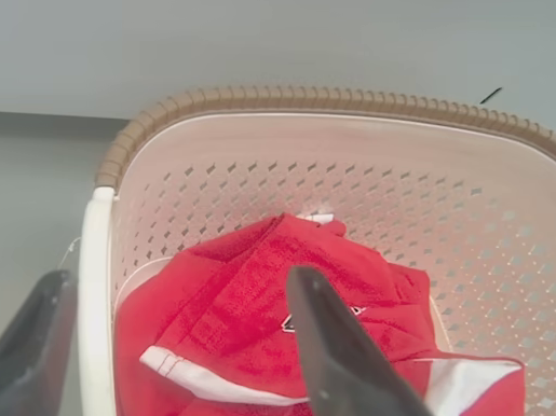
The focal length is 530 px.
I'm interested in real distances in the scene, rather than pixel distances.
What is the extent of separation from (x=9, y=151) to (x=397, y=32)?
268mm

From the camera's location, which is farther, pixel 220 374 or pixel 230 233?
pixel 230 233

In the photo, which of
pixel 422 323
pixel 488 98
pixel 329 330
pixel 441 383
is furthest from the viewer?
pixel 488 98

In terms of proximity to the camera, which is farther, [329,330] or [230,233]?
[230,233]

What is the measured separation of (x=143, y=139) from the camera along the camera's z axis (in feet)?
0.731

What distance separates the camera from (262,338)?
289mm

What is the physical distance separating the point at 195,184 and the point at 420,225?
0.173m

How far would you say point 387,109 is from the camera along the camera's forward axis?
293 mm

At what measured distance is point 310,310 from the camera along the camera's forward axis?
0.093 metres

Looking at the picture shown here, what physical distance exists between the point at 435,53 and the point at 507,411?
8.89 inches

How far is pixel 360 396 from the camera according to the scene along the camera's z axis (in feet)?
0.246

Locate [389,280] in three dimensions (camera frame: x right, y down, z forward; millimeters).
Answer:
(65, 44, 326)

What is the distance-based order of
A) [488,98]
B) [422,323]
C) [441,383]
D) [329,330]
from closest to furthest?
[329,330] → [441,383] → [422,323] → [488,98]

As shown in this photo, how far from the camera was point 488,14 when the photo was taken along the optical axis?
34.5 centimetres

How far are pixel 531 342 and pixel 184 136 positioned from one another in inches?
10.08

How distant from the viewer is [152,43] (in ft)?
1.017

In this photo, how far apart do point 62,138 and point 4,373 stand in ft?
1.092

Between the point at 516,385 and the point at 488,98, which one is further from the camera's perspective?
the point at 488,98

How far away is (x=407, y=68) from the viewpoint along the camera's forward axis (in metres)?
0.377

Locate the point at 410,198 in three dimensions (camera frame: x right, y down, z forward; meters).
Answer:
(0.086, -0.005, 0.365)

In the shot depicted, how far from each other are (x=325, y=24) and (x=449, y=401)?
0.216 meters

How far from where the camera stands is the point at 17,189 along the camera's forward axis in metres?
0.344

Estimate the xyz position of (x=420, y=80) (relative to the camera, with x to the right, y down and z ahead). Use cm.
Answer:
(9.8, -8.8, 39.3)
